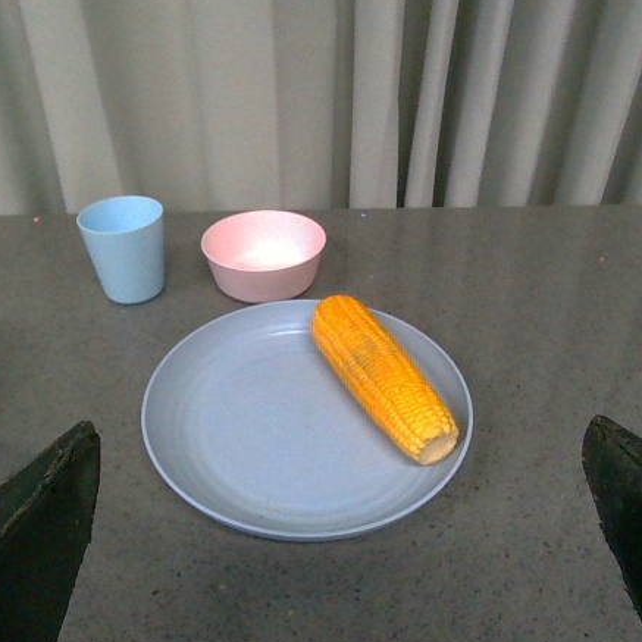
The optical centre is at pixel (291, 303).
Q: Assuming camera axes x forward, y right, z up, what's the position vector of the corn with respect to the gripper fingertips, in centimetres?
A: (29.6, 5.4, -2.6)
